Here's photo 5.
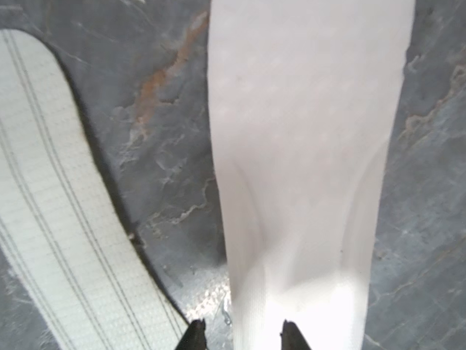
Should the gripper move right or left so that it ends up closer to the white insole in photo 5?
right
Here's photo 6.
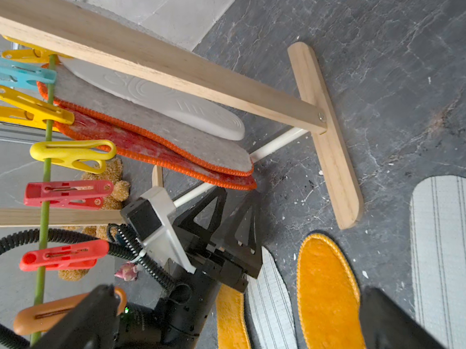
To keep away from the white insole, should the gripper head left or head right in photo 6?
left
